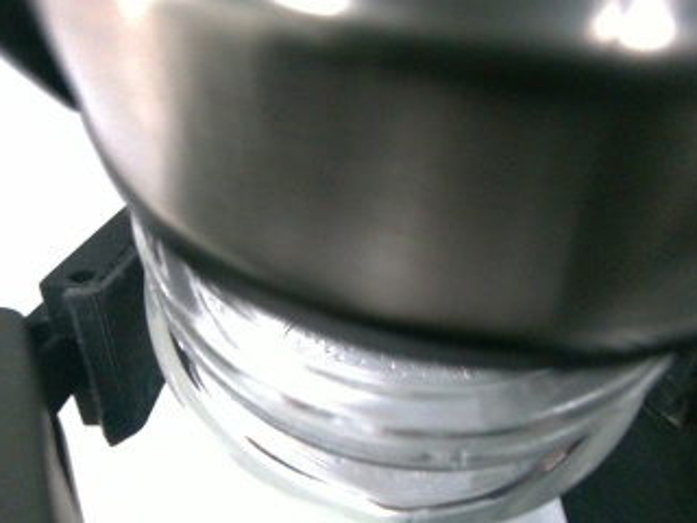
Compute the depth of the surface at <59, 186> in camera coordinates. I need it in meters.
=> Looks like 0.260 meters.
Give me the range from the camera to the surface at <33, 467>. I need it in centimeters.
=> The depth is 5.0 centimeters.
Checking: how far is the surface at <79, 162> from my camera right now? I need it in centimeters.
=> 27.0 centimeters, roughly.
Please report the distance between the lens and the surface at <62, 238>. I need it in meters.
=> 0.242 meters, roughly.
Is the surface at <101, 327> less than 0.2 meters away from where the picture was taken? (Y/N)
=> Y
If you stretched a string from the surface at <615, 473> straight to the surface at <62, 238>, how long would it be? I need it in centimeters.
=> I'd say 27.9 centimeters.
